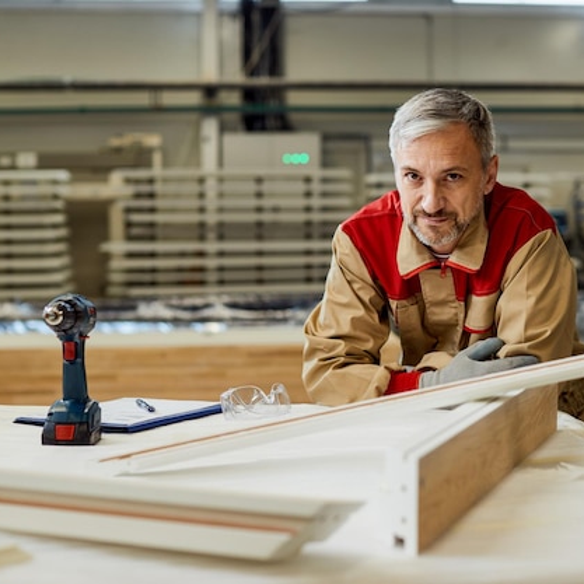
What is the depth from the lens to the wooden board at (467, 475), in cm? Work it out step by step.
Edge pixels: (391, 533), (555, 385)
Actual size across the line of sight ≈ 35.6 cm
Size in pixels = √((555 - 391)² + (533 - 385)²) = 221 px
Focal length ≈ 950 px
Distance = focal length × actual size / size in pixels = 950 × 35.6 / 221 = 153.0 cm
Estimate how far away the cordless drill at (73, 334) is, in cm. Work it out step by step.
Edge pixels: (72, 293), (71, 445)
Actual size across the line of sight ≈ 31.8 cm
Size in pixels = √((72 - 71)² + (445 - 293)²) = 152 px
Distance = focal length × actual size / size in pixels = 950 × 31.8 / 152 = 198.8 cm
